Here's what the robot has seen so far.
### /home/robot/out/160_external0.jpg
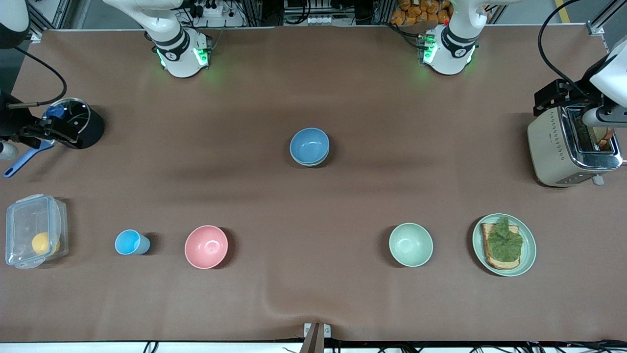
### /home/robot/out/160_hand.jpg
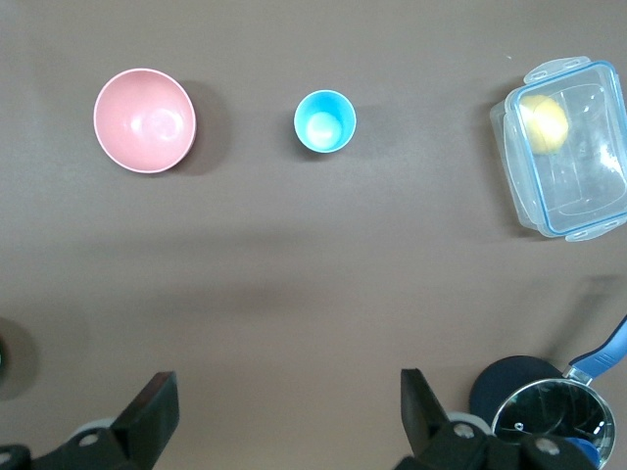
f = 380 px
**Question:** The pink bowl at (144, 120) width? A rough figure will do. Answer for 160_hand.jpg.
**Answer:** My estimate is 136 millimetres.

